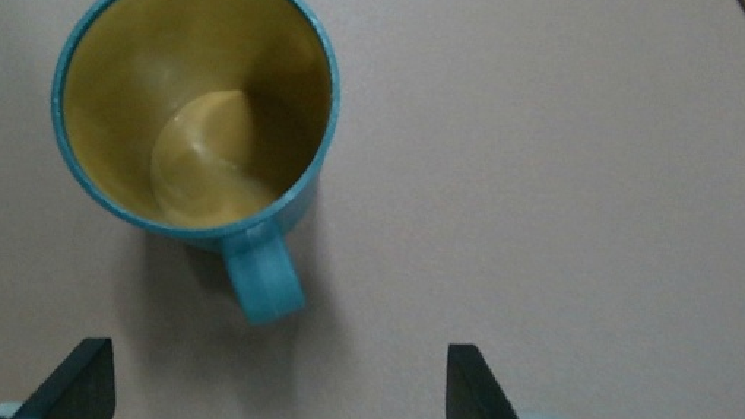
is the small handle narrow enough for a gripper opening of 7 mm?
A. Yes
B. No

B. No

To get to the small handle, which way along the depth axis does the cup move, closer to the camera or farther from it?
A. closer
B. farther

A. closer

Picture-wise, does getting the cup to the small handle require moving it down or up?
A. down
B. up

A. down

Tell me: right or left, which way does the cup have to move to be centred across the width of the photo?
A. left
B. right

B. right

